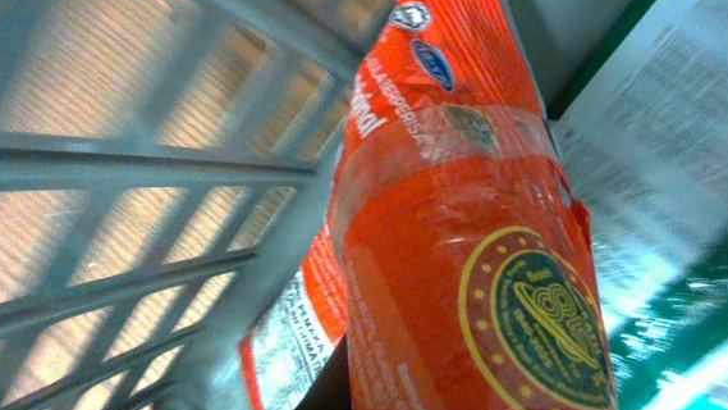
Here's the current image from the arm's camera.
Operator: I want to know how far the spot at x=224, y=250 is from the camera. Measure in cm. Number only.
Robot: 12
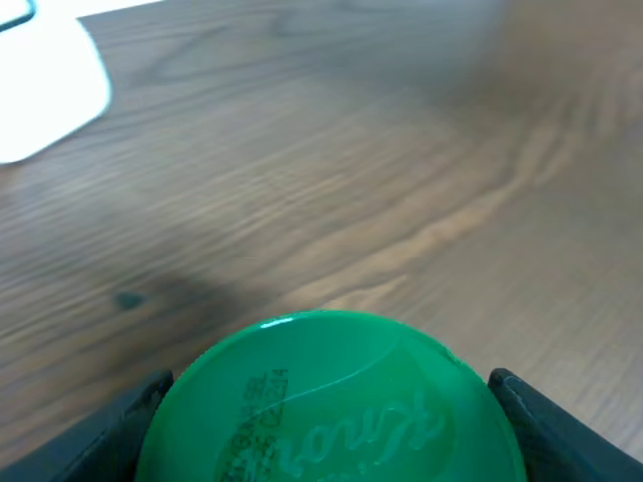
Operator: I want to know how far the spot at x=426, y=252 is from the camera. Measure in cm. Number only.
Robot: 27
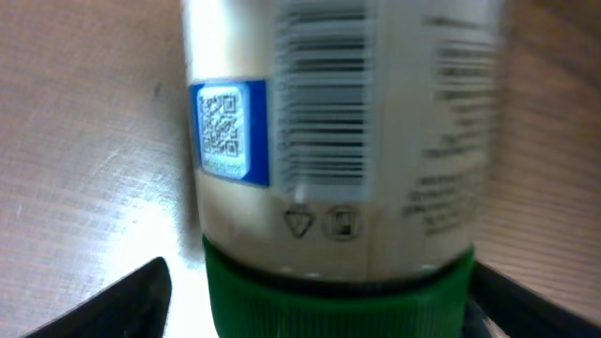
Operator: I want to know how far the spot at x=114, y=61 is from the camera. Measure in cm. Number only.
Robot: 10
